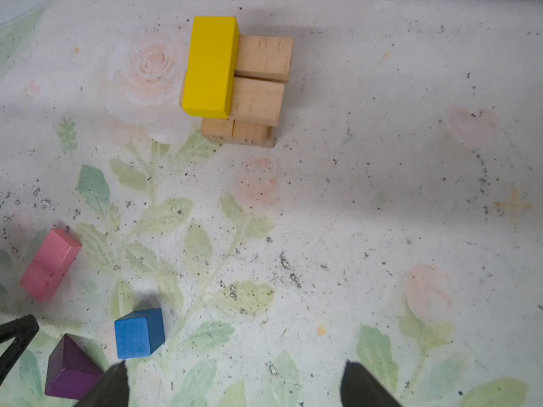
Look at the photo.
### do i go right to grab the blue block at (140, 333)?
no

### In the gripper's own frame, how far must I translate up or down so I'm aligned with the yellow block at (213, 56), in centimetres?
You'd move 8.7cm up.

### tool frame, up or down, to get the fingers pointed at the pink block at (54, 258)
It's down in the gripper's frame.

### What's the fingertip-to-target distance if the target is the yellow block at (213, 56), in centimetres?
I estimate 17.8cm.

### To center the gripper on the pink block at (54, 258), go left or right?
Pretty sure it's left.

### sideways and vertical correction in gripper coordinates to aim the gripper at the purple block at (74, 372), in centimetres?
Shift 13.9cm left and 14.4cm down.

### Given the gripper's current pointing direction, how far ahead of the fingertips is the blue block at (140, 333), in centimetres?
11.2cm ahead.

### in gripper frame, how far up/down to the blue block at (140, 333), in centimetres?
It's 10.2cm down.

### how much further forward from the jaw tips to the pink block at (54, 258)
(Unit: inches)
About 6.6in.

